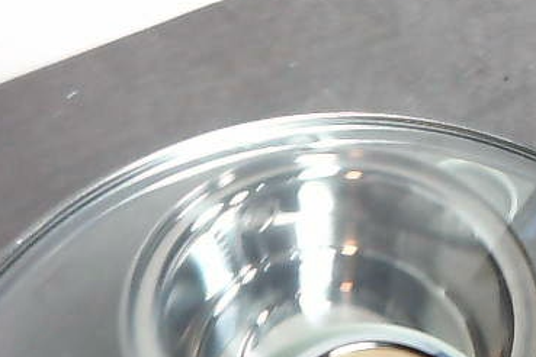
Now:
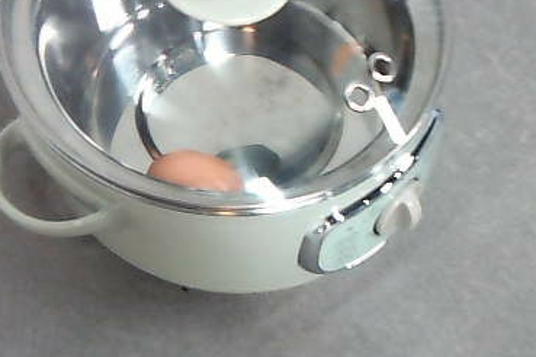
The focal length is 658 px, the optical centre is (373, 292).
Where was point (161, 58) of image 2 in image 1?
[263, 316]
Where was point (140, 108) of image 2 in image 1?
out of view
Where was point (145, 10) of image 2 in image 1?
[252, 272]
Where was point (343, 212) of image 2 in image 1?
out of view
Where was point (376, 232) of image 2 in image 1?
out of view
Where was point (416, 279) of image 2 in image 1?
out of view
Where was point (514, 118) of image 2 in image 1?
out of view
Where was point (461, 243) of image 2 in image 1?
out of view
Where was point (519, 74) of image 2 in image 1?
out of view
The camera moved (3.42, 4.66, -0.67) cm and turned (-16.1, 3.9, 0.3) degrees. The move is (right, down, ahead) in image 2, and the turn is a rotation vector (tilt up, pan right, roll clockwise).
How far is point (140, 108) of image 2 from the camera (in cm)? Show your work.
In image 1: out of view, so can't triangulate
Depth by eye: about 43.5 cm
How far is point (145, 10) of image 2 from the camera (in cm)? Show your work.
In image 1: (252, 272)
Lens distortion: small
Without the rotation = (252, 272) rotated by (16.1, -3.9, -0.3) degrees = (197, 79)
Shift in y = 79 - 10 = 69 px
Pixels from centre = 79 - 292 = -213 px
Depth = (focal length * move down - pixels from centre * move ahead) / shift = (658 * 4.66 - (-213) * (-0.67)) / 69 = (3066.28 - 142.71) / 69 = 2923.57 / 69 = 42.4 cm
